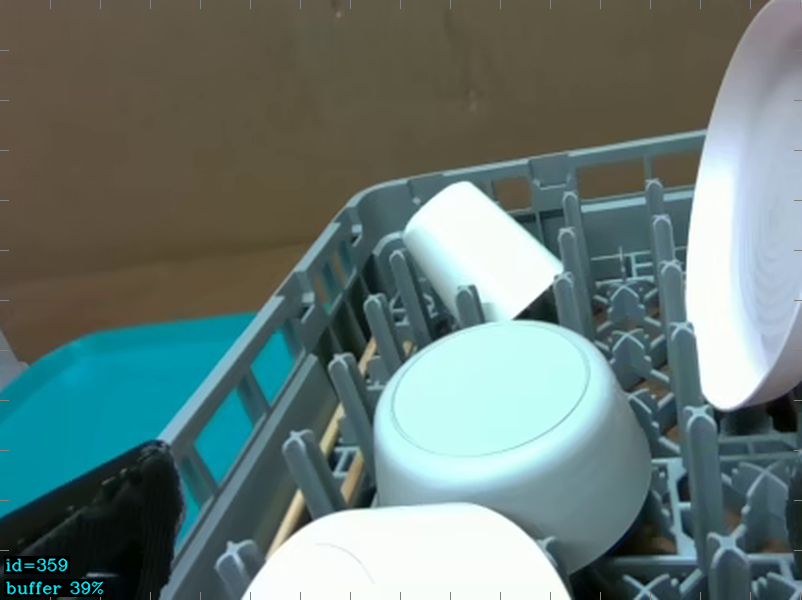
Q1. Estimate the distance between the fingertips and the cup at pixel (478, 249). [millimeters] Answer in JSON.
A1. {"answer_mm": 278}

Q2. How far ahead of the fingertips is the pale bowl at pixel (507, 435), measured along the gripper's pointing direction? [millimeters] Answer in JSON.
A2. {"answer_mm": 103}

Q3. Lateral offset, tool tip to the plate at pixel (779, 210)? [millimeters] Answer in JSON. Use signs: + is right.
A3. {"right_mm": 137}

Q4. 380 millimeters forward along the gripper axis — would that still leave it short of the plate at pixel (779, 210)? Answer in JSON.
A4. {"answer": false}

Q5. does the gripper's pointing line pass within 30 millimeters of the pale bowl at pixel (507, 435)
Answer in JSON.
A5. {"answer": false}

